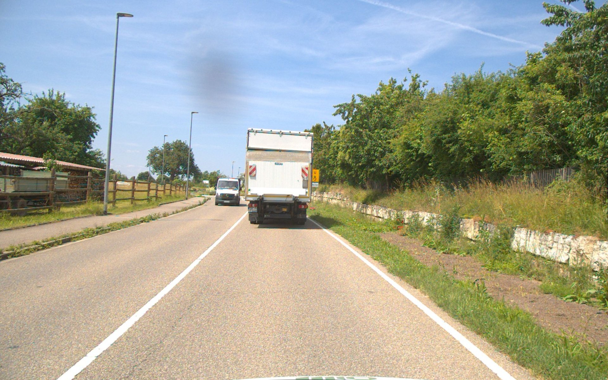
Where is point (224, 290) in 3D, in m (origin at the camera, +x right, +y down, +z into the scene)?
(-1.29, 1.51, 7.82)

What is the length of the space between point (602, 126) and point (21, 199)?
17810 millimetres

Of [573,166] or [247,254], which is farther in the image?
[573,166]

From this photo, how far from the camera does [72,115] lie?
43.2m

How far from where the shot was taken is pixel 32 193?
19.1m

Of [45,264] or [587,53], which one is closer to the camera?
[45,264]

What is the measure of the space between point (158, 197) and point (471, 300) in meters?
34.1

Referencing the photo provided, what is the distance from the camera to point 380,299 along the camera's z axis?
7.22 m

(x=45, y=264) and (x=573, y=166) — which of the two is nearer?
(x=45, y=264)

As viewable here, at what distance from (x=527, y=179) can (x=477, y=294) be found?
9341 mm

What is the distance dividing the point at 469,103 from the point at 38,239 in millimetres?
14889

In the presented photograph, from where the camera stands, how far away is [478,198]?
15378mm

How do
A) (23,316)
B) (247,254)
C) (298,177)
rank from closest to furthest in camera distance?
(23,316), (247,254), (298,177)

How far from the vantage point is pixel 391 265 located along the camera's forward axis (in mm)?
10239

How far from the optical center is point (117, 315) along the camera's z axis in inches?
240

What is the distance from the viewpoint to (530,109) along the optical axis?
14.2m

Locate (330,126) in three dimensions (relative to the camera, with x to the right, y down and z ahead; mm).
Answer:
(2188, -5825, 51770)

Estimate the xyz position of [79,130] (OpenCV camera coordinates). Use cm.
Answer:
(-1933, -453, 4310)

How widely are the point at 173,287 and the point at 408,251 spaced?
22.2 ft

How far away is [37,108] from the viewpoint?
36205 mm

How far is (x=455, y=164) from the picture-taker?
65.0 feet

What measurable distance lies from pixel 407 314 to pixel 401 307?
395 millimetres

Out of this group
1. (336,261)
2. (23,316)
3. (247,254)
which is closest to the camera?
(23,316)
